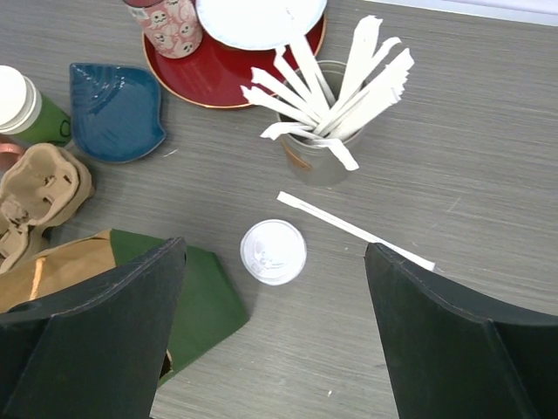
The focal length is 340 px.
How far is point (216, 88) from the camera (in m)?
0.55
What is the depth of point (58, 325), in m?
0.07
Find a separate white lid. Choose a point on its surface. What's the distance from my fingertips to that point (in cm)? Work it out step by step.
Where the fingertips would meet: pixel (273, 250), depth ≈ 14.9 cm
Separate white lid: pixel (273, 251), depth ≈ 46.9 cm
Ahead = object depth - fingertip depth = 46.9 - 14.9 = 32.0 cm
Right of the fingertips ≈ -0.7 cm
Down from the fingertips ≈ 4.0 cm
Distance = √(ahead² + right² + down²) = √(32.0² + (-0.7)² + 4.0²) = 32.3 cm
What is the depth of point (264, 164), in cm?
52.4
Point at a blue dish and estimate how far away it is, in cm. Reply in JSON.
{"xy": [113, 113], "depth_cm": 55.7}
